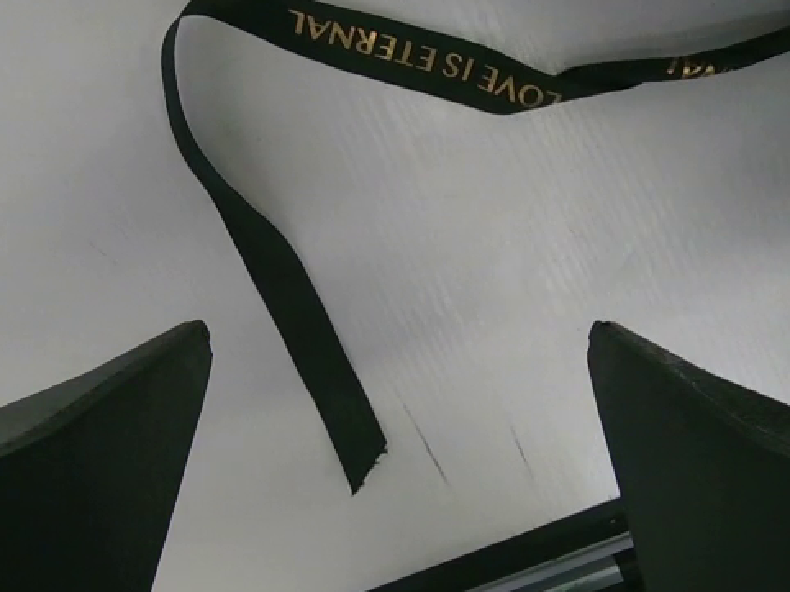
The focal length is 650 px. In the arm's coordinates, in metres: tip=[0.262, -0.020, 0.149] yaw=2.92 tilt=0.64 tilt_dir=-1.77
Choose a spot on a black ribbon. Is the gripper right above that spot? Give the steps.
Black ribbon: at (390, 51)
Where the gripper would land: (405, 225)
Gap right in the picture ≈ -0.006 m
Gap up in the picture ≈ 0.072 m
Picture right, in the arm's axes = (cos(yaw), sin(yaw)) = (cos(2.92), sin(2.92)) = (-0.976, 0.220)
Picture up, in the arm's axes = (-sin(yaw), cos(yaw)) = (-0.220, -0.976)
Move = gap right × picture right + gap up × picture up = -0.006 × (-0.976, 0.220) + 0.072 × (-0.220, -0.976) = (-0.010, -0.072) m
Target = tip + move = (0.262, -0.020) + (-0.010, -0.072) = (0.252, -0.092) m
Distance to move = √((-0.010)² + (-0.072)²) = 0.073 m
Lined up (within 0.02 m)? 0.073 ≥ 0.02, so no
